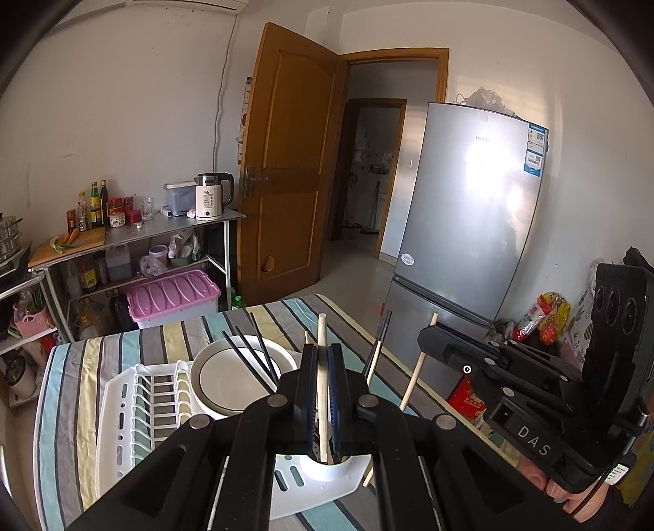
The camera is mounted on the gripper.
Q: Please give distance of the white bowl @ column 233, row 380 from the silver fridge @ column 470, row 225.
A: roughly 877 mm
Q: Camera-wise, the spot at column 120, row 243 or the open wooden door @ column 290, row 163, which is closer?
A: The closer one is the spot at column 120, row 243.
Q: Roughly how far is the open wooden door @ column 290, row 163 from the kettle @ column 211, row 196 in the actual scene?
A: It's about 611 mm.
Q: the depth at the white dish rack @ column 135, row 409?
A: Somewhere near 277 mm.
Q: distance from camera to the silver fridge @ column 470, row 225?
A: Maybe 782 mm.
